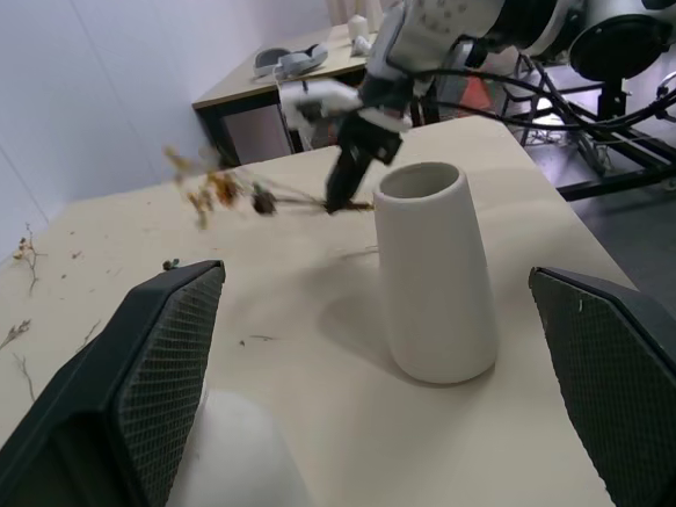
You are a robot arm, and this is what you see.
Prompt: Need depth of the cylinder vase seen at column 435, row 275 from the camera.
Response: That's 29 centimetres.

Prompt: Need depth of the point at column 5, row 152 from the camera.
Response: That's 75 centimetres.

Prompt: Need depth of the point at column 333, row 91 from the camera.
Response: That's 38 centimetres.

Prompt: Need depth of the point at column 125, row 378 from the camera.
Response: That's 6 centimetres.

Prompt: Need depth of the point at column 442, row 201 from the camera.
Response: That's 27 centimetres.

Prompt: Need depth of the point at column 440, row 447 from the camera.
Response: That's 28 centimetres.

